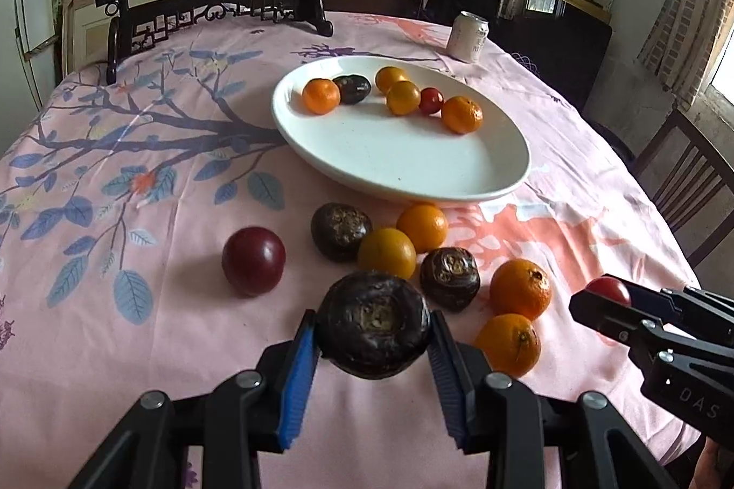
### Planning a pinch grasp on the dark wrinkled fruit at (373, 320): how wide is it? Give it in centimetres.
3.9 cm

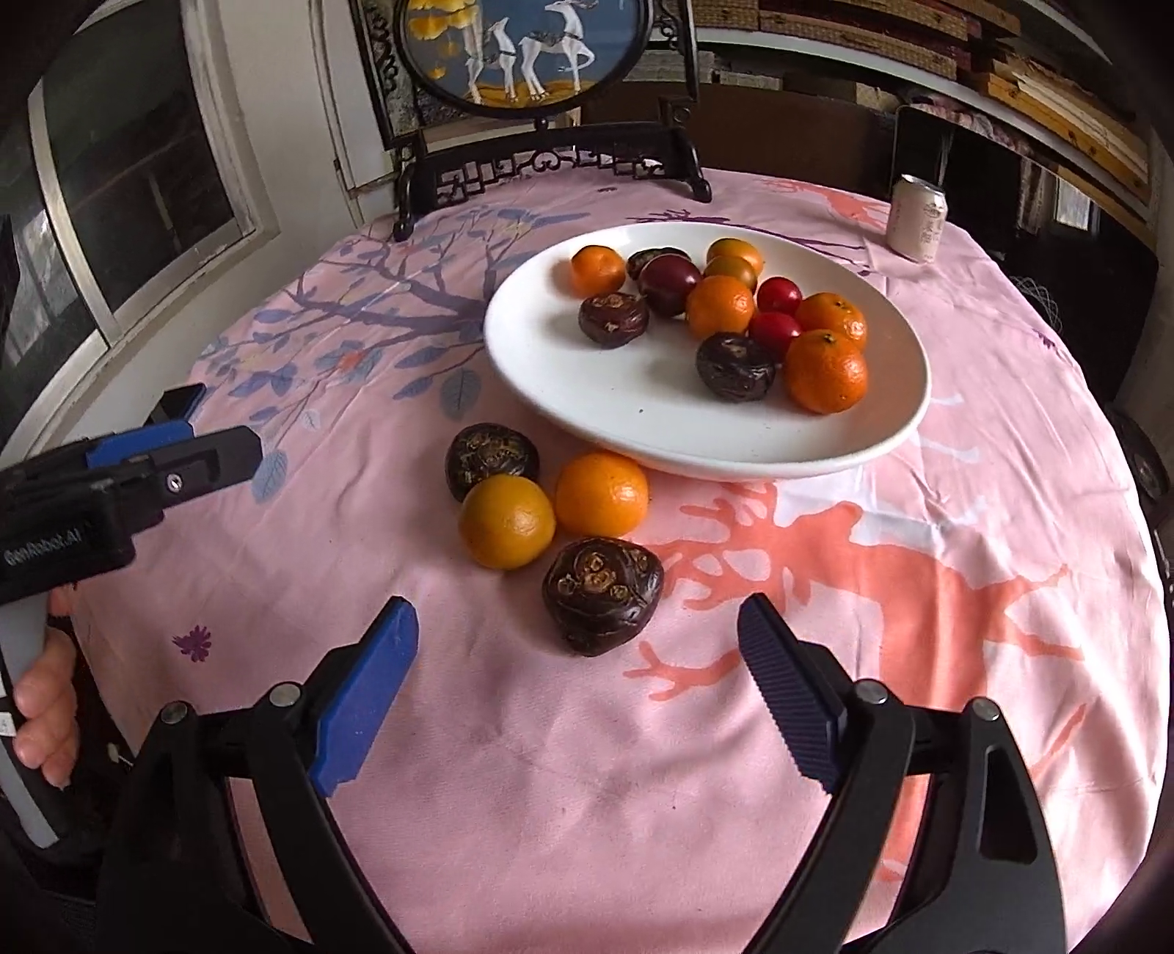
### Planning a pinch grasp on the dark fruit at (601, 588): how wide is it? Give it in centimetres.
4.2 cm

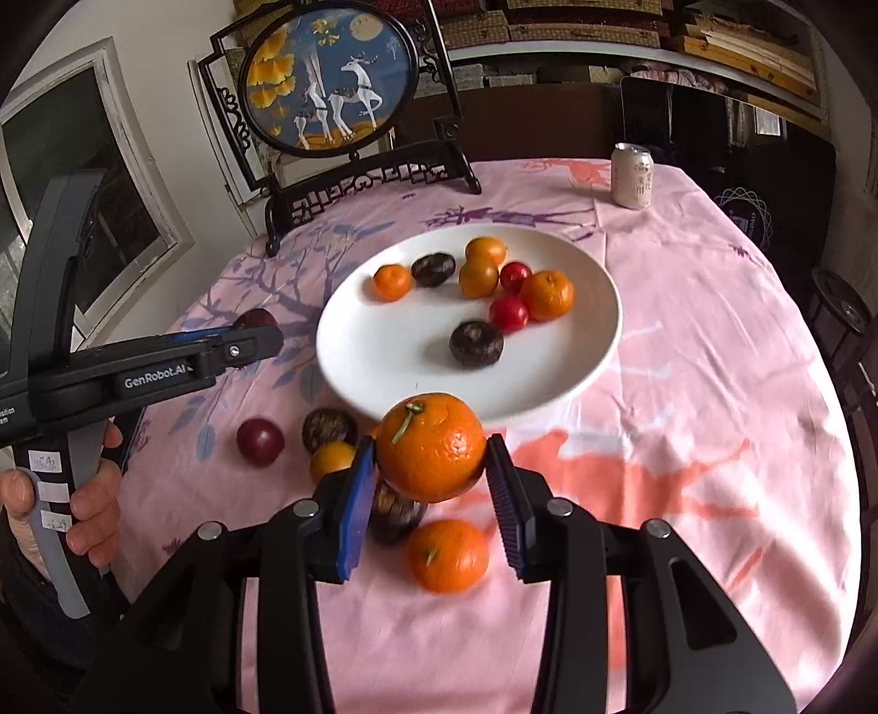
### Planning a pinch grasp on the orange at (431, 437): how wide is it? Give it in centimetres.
3.6 cm

